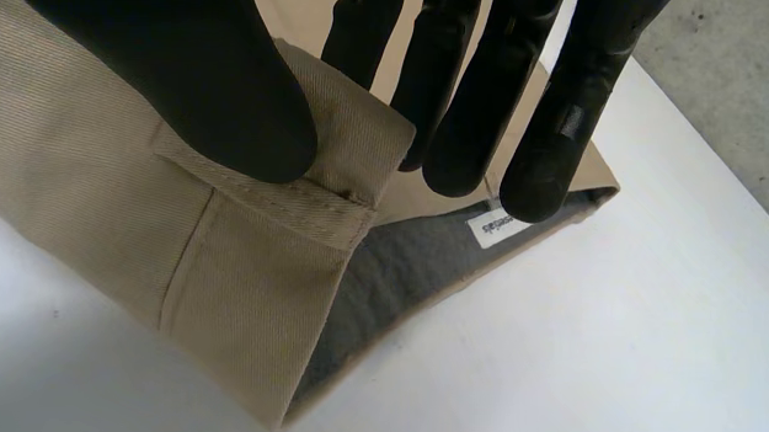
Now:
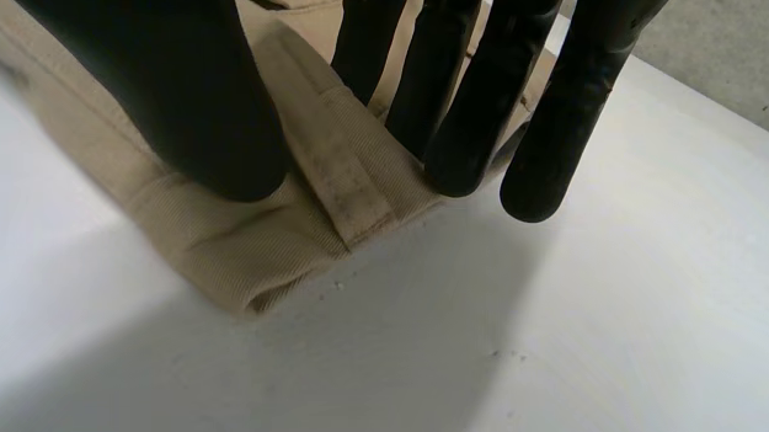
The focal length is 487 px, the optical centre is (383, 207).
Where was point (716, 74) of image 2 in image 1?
[730, 134]
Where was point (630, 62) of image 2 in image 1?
[654, 100]
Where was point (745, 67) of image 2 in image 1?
[757, 135]
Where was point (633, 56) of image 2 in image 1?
[660, 94]
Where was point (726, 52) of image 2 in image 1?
[746, 116]
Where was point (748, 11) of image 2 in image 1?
out of view
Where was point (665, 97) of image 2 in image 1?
[670, 144]
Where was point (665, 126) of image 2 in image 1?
[655, 172]
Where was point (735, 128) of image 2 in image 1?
[722, 190]
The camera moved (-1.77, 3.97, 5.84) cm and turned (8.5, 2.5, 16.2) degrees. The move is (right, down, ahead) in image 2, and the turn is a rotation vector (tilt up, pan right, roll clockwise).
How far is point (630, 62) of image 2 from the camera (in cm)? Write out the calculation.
Same point in image 1: (654, 100)
Lens distortion: small
With the camera's turn undone = (654, 100) rotated by (-8.5, -2.5, -16.2) degrees = (591, 110)
Disparity in y = 110 - 62 = 48 px
Pixels from centre = 110 - 207 = -97 px
Depth = (focal length · move down - pixels from centre · move ahead) / disparity = (487 · 3.97 - (-97) · 5.84) / 48 = (1933.39 - (-566.48)) / 48 = 2499.87 / 48 = 52.1 cm
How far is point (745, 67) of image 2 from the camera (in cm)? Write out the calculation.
Same point in image 1: (757, 135)
Lens distortion: small
With the camera's turn undone = (757, 135) rotated by (-8.5, -2.5, -16.2) degrees = (693, 115)
Disparity in x = 693 - 745 = -52 px
Pixels from centre = 693 - 383 = 310 px
Depth = (focal length · move right - pixels from centre · move ahead) / disparity = (487 · (-1.77) - 310 · 5.84) / (-52) = (-861.99 - 1810.4) / (-52) = -2672.39 / (-52) = 51.4 cm
